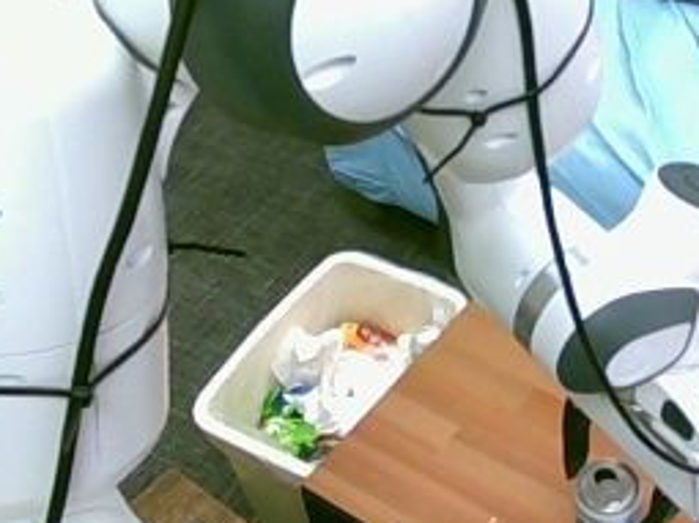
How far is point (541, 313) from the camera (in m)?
0.687
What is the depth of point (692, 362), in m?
0.774
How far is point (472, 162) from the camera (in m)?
0.513
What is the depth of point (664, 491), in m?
0.852
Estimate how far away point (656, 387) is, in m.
0.775
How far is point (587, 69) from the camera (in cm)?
50.0
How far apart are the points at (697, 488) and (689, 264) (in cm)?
19.5
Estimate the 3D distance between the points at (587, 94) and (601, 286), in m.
0.188
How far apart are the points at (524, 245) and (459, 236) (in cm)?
5.0
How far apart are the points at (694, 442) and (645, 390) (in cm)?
5.1
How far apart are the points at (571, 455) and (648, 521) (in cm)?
9.7
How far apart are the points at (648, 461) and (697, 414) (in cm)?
9.3
